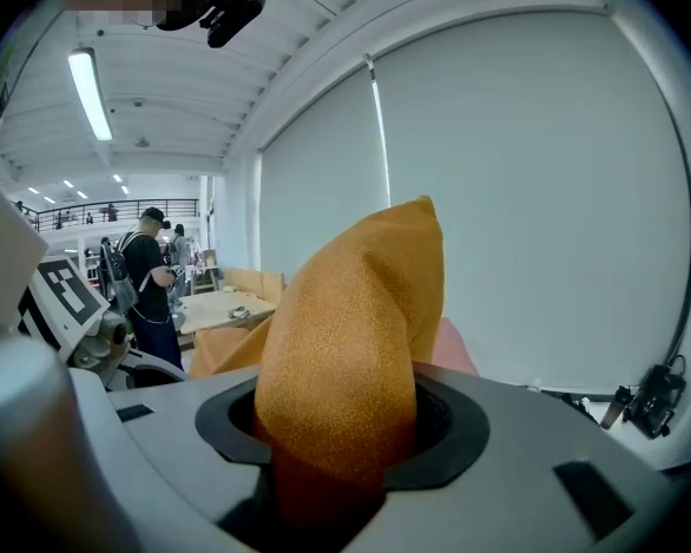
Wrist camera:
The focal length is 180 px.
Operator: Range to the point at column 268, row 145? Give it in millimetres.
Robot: 1687 mm
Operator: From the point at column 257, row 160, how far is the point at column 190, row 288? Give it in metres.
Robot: 2.154 m
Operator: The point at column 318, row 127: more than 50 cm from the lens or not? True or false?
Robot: True
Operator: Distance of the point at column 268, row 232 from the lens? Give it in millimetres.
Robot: 1823 mm
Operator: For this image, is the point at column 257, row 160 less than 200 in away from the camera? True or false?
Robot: True
